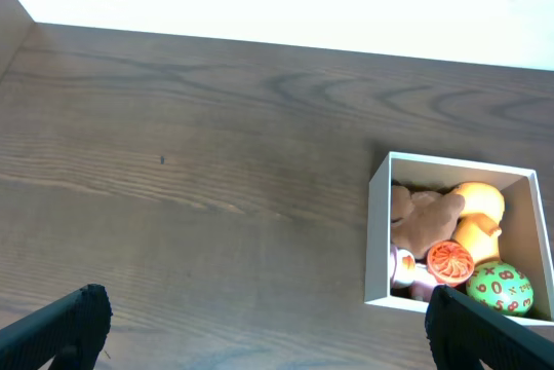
**Question:** Is the orange disc at [449, 260] to the gripper's left or to its right?
**Answer:** right

**Question:** Does reaching the green number ball at [500, 287] mean moving the hand left or right?
**Answer:** right

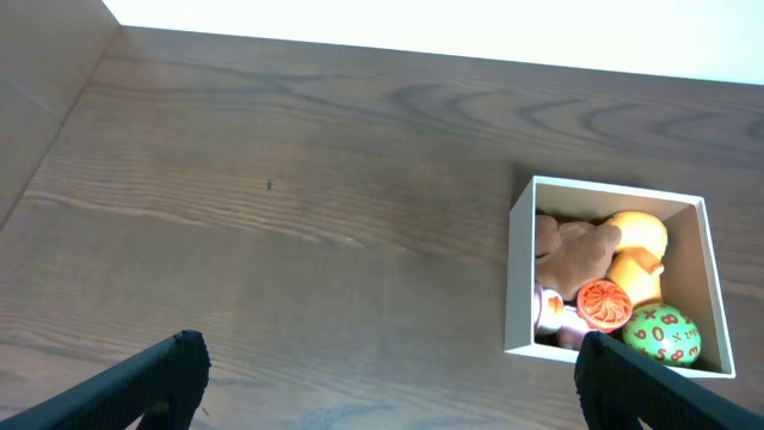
**Question:** Is the green number ball at [661, 335] to the gripper's left or to its right?
**Answer:** right

**Question:** Does reaching the orange disc at [603, 298] mean moving the hand left or right?
**Answer:** right

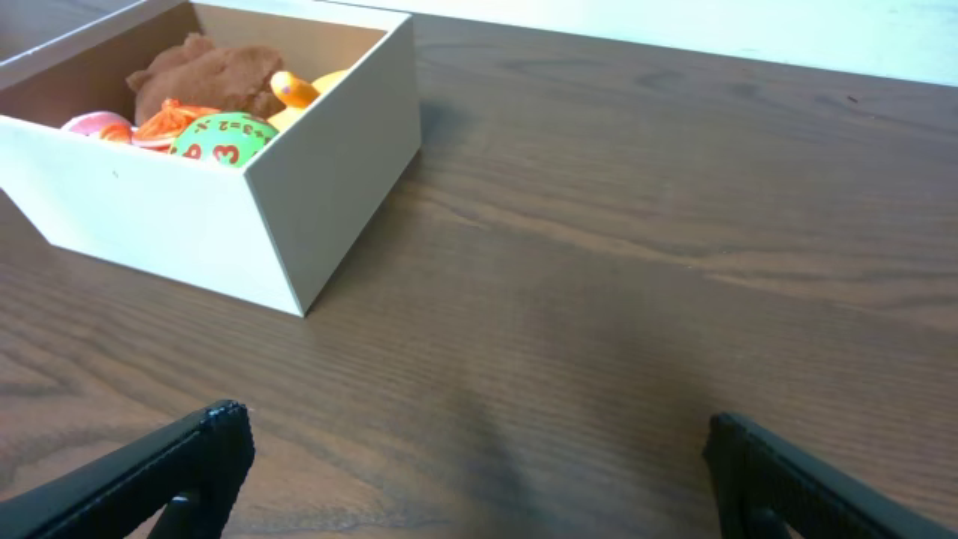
**Question:** Is the yellow toy at [294, 90] to the gripper's left or to its right?
**Answer:** left

**Question:** Does reaching the green number ball at [228, 135] mean moving the hand left or right?
**Answer:** left

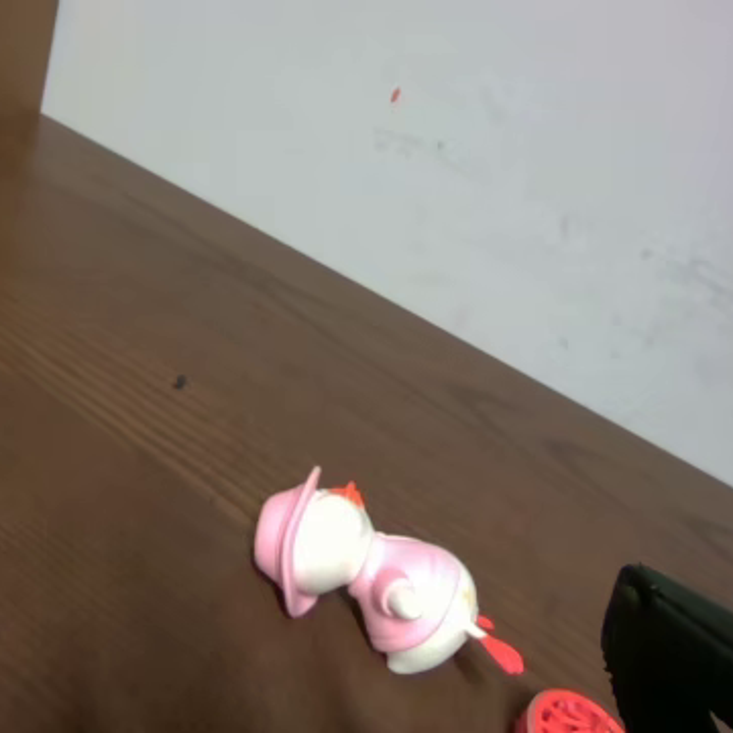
**Question:** Is the pink-and-white duck toy at [322, 550] to the gripper's left or to its right?
**Answer:** right

